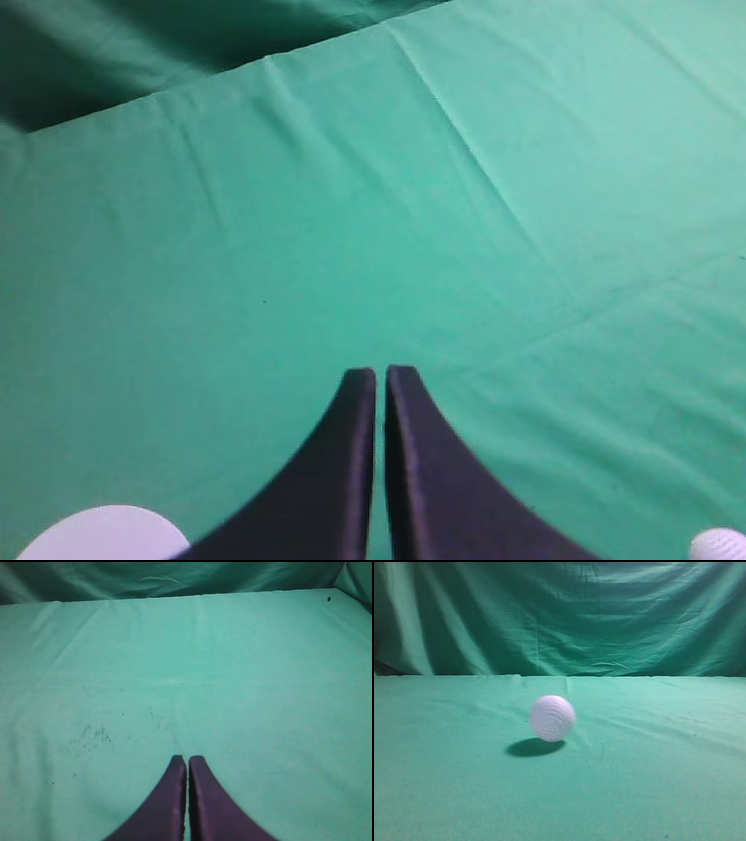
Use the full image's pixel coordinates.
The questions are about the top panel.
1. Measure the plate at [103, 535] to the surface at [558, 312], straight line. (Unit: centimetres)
Approximately 33.7 cm
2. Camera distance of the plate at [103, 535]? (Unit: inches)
Approximately 13.8 in
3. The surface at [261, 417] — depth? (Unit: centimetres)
Approximately 39.5 cm
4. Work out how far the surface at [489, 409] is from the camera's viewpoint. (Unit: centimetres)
Approximately 39.2 cm
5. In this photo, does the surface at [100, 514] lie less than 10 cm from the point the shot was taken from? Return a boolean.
False
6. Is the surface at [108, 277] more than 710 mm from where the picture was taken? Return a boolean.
False
